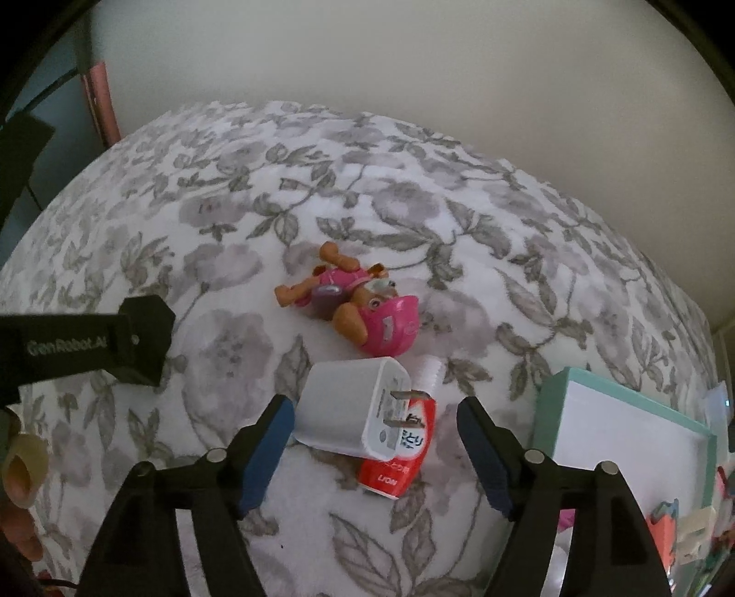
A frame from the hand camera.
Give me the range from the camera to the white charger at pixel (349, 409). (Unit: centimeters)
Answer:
10.3cm.
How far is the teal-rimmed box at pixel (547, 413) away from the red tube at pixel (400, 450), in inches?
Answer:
3.3in.
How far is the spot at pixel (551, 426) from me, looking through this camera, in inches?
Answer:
4.6in.
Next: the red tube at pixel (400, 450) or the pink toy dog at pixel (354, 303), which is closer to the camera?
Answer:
The red tube.
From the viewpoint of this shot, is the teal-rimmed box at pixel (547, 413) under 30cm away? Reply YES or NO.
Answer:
YES.
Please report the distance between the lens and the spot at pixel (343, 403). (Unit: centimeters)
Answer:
10.6cm.
